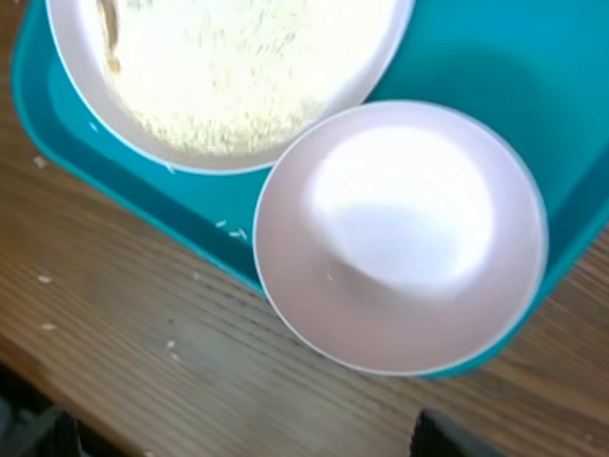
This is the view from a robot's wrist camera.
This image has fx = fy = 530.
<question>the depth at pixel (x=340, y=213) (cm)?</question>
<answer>27.9 centimetres</answer>
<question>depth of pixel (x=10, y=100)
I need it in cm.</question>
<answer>31.4 centimetres</answer>
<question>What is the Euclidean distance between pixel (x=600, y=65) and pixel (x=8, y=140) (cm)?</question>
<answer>32.7 centimetres</answer>
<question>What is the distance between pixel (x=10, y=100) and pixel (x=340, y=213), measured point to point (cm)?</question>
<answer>21.9 centimetres</answer>
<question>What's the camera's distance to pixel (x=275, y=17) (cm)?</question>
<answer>26.5 centimetres</answer>
